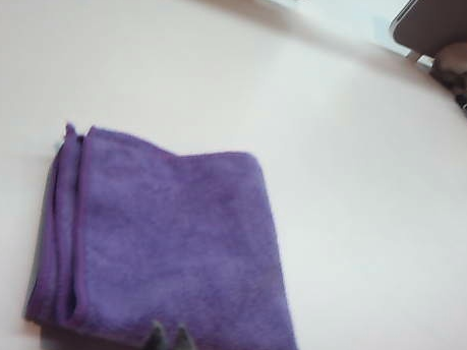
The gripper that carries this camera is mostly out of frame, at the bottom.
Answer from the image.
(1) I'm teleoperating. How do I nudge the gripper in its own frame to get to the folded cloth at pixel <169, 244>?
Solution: 1.8 cm to the left, 9.4 cm down and 14.6 cm forward
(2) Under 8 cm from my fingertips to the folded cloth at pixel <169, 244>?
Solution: No
